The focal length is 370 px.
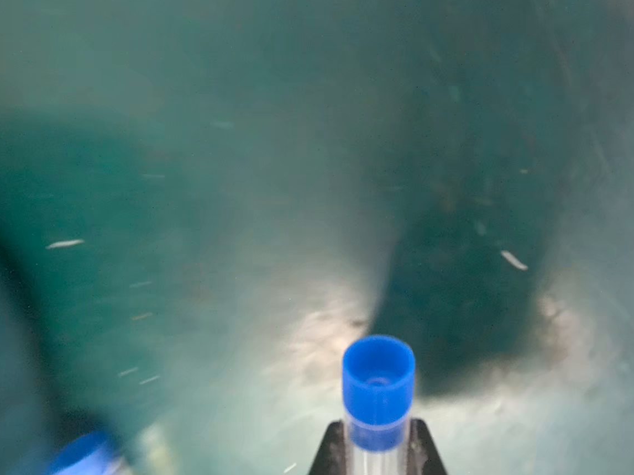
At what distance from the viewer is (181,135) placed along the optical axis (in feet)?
0.335

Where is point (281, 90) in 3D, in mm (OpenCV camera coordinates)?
(-8, -33, 91)

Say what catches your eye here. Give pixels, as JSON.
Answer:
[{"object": "blue cap", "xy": [377, 386]}]

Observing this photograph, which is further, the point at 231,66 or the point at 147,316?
the point at 147,316

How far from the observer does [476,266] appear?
0.287 ft

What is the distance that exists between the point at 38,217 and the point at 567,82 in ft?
0.481

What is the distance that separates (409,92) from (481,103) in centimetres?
1.6

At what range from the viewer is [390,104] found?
83mm

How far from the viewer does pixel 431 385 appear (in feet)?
0.330

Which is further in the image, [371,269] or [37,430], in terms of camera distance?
[37,430]

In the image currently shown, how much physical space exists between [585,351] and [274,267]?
0.272 feet

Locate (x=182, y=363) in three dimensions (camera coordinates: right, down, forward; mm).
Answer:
(-42, 37, 126)

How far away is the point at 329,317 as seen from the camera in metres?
0.104

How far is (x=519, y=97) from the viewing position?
74 mm

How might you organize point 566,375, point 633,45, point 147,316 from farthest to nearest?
point 147,316 → point 566,375 → point 633,45

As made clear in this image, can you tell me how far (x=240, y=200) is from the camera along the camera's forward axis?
0.337 ft

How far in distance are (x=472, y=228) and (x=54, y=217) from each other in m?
0.120

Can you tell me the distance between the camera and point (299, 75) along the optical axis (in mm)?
88
